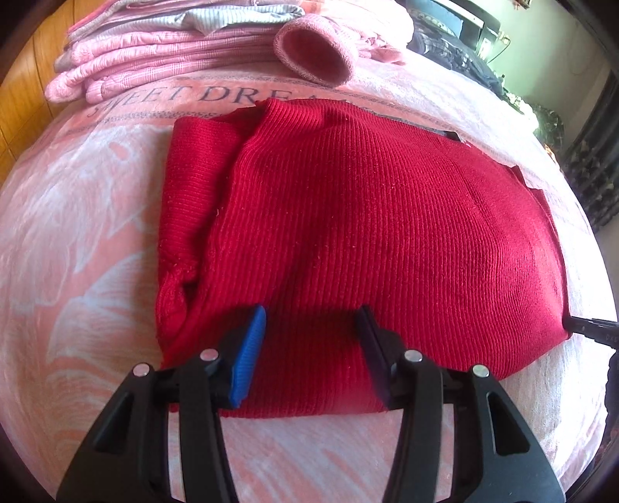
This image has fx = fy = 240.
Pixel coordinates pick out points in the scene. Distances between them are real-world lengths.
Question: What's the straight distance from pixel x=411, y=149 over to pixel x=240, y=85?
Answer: Approx. 220 millimetres

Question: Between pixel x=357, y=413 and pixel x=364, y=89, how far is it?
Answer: Approx. 374 millimetres

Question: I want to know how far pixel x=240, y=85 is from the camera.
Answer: Approx. 234 millimetres

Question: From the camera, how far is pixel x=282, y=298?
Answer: Approx. 116 millimetres

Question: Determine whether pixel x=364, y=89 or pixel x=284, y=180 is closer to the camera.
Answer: Pixel x=284, y=180

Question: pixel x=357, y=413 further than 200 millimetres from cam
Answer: No

